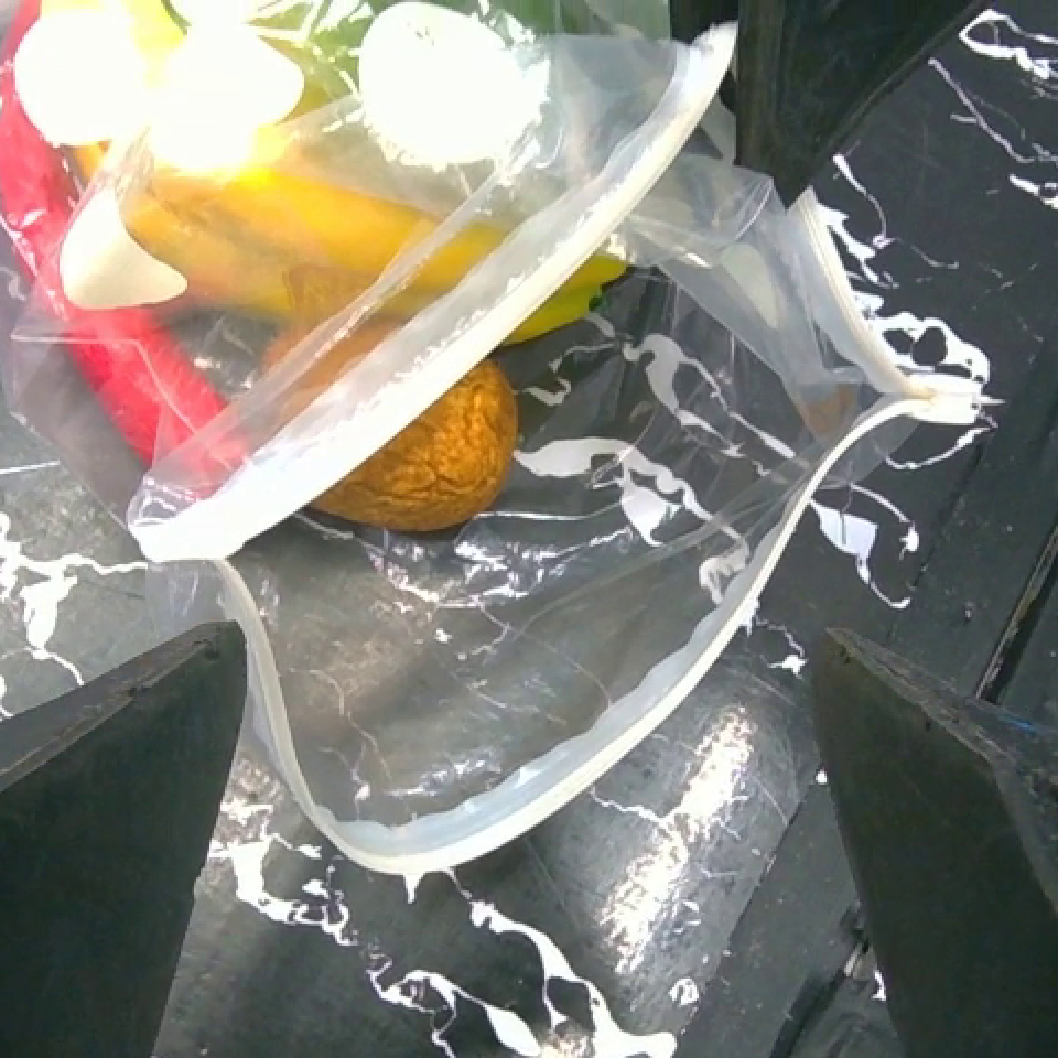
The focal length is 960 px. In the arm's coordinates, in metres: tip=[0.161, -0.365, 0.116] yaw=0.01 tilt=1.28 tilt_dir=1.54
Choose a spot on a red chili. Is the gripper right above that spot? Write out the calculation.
Red chili: pixel (150, 386)
Going straight down, the gripper lands at: (470, 763)
Error right in the picture: about -0.086 m
Error up in the picture: about 0.087 m
Picture right, in the arm's axes = (cos(yaw), sin(yaw)) = (cos(0.01), sin(0.01)) = (1.000, 0.010)
Picture up, in the arm's axes = (-sin(yaw), cos(yaw)) = (-0.010, 1.000)
Move = error right * picture right + error up * picture up = -0.086 * (1.000, 0.010) + 0.087 * (-0.010, 1.000) = (-0.087, 0.086) m
New position = tip + move = (0.161, -0.365) + (-0.087, 0.086) = (0.074, -0.279) m
Distance to move = sqrt((-0.087)^2 + 0.086^2) = 0.122 m
Lined up (within 0.02 m)? 0.122 >= 0.02, so no
